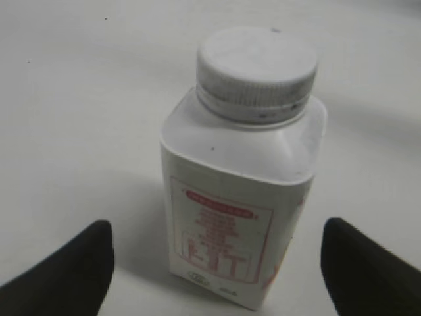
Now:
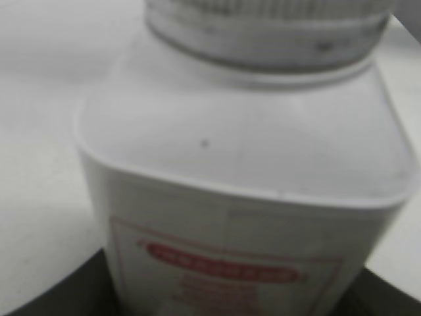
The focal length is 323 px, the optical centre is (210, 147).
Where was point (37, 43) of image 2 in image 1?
out of view
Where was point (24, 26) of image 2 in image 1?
out of view
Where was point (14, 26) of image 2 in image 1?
out of view
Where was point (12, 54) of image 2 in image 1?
out of view
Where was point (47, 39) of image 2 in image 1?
out of view
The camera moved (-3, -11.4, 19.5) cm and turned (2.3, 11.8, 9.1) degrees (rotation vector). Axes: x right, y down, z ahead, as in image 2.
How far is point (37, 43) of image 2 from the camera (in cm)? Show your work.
In image 1: out of view, so can't triangulate
Estimated depth ≈ 27.0 cm
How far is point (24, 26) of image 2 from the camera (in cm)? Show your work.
In image 1: out of view, so can't triangulate
Estimated depth ≈ 29.3 cm
